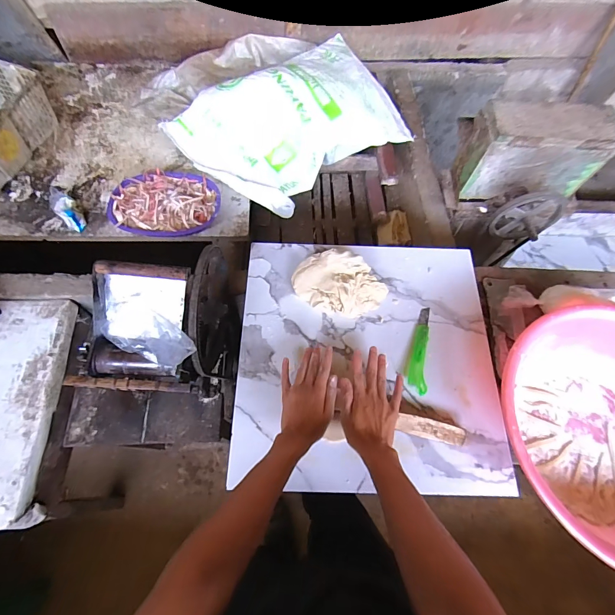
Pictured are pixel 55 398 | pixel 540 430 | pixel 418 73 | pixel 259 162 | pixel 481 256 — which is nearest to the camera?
pixel 540 430

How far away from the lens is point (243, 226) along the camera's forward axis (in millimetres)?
1060

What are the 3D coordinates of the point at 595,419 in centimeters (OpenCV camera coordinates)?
(55.4, 21.6, 67.8)

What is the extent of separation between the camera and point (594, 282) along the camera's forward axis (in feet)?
2.67

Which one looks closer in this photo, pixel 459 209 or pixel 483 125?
pixel 483 125

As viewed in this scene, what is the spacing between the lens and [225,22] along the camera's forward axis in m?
1.29

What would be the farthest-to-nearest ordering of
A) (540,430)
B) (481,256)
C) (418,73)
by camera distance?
(418,73) > (481,256) > (540,430)

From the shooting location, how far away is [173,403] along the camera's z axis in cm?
84.9

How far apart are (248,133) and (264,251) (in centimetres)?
47.4

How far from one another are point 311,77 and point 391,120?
285 millimetres

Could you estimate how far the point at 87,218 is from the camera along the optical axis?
41.44 inches

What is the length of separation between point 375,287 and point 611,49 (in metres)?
1.78

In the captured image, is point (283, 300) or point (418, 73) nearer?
point (283, 300)

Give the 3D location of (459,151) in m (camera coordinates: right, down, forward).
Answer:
(0.469, -0.482, 1.090)

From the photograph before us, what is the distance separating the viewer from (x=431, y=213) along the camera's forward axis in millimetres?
1141

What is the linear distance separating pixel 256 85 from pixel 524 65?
1.27 m

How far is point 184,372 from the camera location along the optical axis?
670mm

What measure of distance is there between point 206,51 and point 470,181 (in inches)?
42.01

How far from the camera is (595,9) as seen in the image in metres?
1.39

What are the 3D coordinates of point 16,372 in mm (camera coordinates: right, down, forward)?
(-723, 160, 876)

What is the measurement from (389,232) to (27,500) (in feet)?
4.07

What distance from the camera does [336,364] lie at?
676 mm

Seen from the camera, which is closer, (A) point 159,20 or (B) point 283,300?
(B) point 283,300
